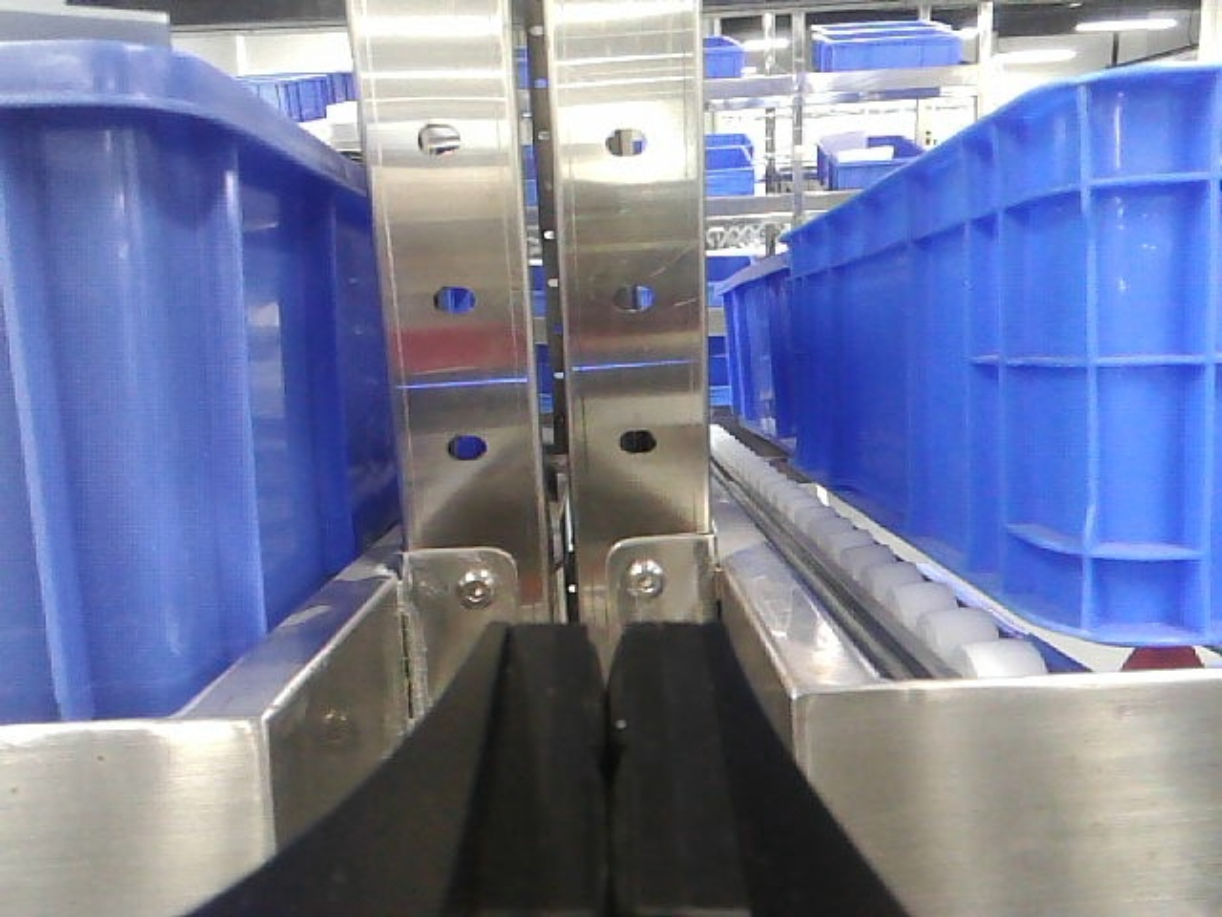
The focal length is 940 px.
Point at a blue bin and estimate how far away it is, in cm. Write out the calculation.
Position in the image: (1007, 323)
Endpoints: (1004, 107), (1004, 600)
Size in the image = 600 - 107 = 493 px
Physical size ≈ 15.0 cm
Distance from the camera = focal length × physical size / size in the image = 940 × 15.0 / 493 = 28.6 cm
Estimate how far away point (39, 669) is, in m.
0.235
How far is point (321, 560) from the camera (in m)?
0.317
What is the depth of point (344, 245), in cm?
32.0
